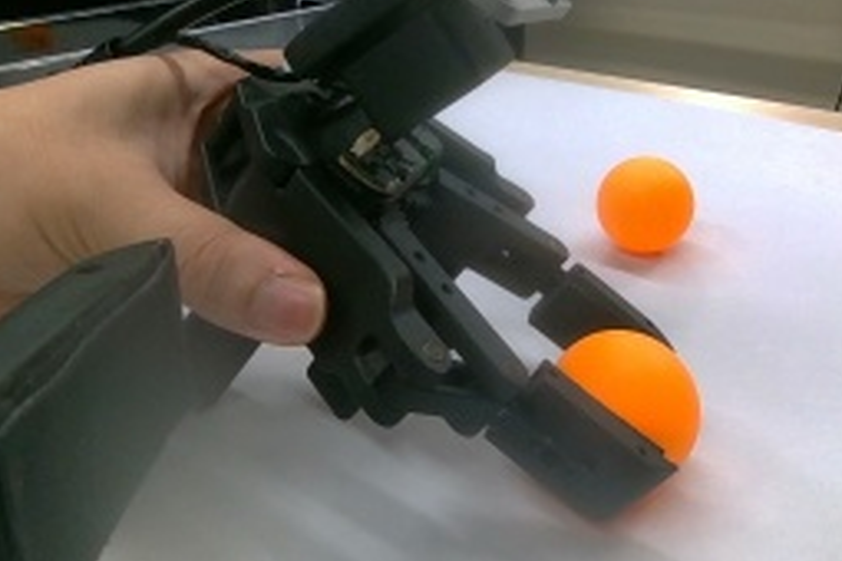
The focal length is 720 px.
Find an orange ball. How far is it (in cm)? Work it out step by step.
Position in the image: (622, 364)
Endpoints: (589, 338), (698, 428)
Apparent size = sqrt((698 - 589)^2 + (428 - 338)^2) = 141 px
Physical size ≈ 3.4 cm
Depth = focal length * physical size / apparent size = 720 * 3.4 / 141 = 17.4 cm
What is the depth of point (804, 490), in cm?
18.6
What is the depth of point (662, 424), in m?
0.169
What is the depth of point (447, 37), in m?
0.156
